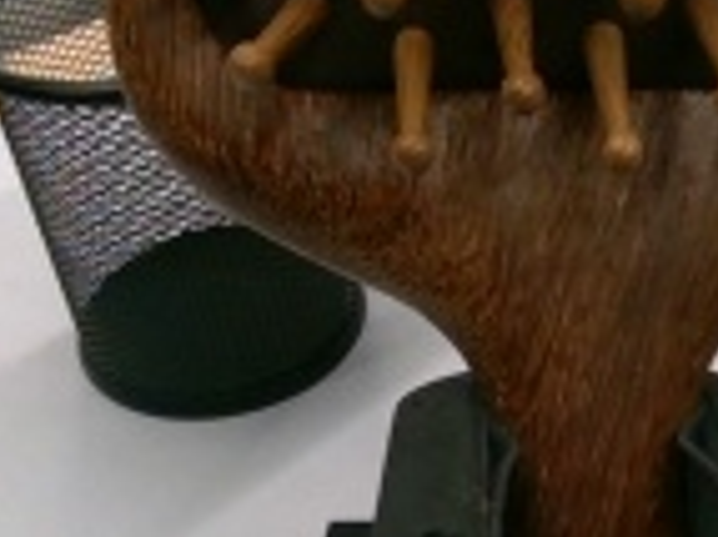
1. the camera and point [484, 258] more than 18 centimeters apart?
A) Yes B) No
B)
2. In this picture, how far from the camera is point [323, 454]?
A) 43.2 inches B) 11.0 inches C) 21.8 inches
B)
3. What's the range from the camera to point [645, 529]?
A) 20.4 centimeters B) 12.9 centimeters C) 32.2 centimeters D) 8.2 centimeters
D)
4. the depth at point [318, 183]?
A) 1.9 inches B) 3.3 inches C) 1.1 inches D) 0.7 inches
B)
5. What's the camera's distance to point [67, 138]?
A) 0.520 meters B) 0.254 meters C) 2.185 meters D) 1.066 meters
B)
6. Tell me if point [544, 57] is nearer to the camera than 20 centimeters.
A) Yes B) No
A)
